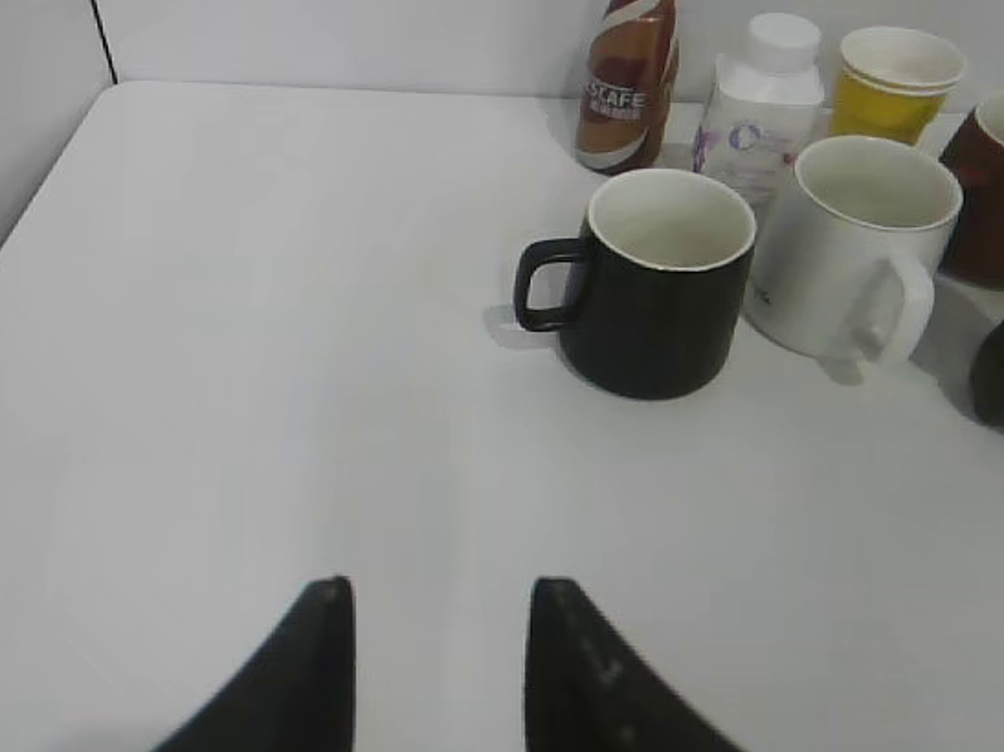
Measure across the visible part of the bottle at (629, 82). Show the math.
Actual span ≈ 5.1 cm
Opposite edges: (589, 76), (671, 89)
Span in pixels = √((671 - 589)² + (89 - 76)²) = 83 px
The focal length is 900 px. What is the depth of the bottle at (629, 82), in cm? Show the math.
Distance = focal length × actual span / span in pixels = 900 × 5.1 / 83 = 55.3 cm
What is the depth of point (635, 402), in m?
0.46
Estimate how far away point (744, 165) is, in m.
0.53
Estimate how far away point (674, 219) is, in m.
0.46
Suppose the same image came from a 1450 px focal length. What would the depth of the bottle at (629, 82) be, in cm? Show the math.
Distance = focal length × actual span / span in pixels = 1450 × 5.1 / 83 = 89.1 cm
